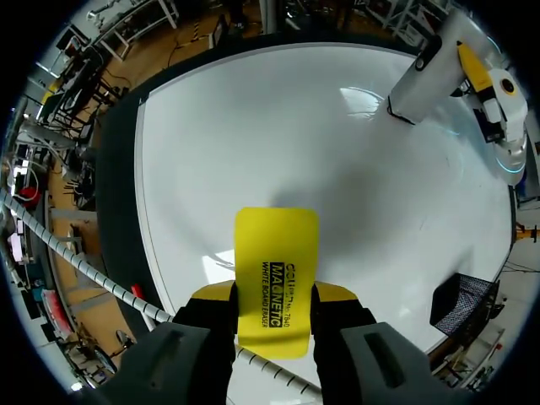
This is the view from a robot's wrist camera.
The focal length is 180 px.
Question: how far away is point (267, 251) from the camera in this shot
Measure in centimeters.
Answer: about 9.5cm

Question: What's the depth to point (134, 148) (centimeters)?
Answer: about 19.4cm

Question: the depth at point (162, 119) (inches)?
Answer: about 7.6in

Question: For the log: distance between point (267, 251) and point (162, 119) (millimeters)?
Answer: about 237mm

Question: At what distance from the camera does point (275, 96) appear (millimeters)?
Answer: about 187mm

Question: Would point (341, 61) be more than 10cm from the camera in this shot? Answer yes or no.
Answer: yes

